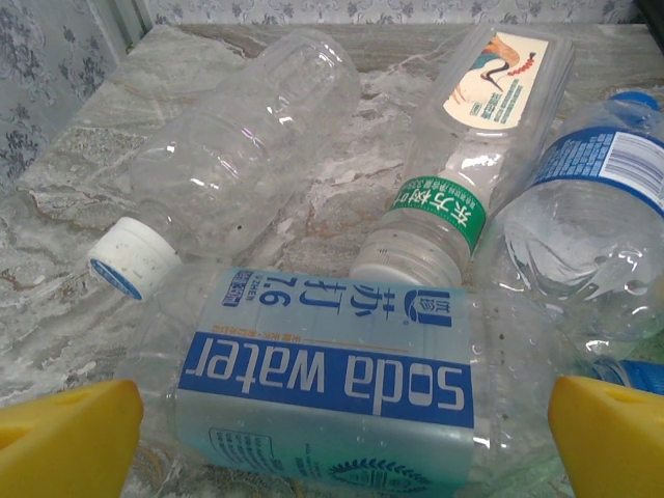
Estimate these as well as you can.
1. To look directly at the blue cap seen at 639,98, should a person facing the camera head-on turn right or left?
Left
2. Scanning the camera image from right to left, does the blue cap seen at 639,98 show up earlier than the gripper?
Yes
3. Zoomed in at the bottom of this image and scrolling up, which of the blue-labelled bottle seen at 575,244 or the blue cap seen at 639,98 comes into view first?
The blue-labelled bottle
4. Which would a tape measure from the camera show a bigger reading for, the blue-labelled bottle seen at 575,244 or the blue cap seen at 639,98?
The blue cap
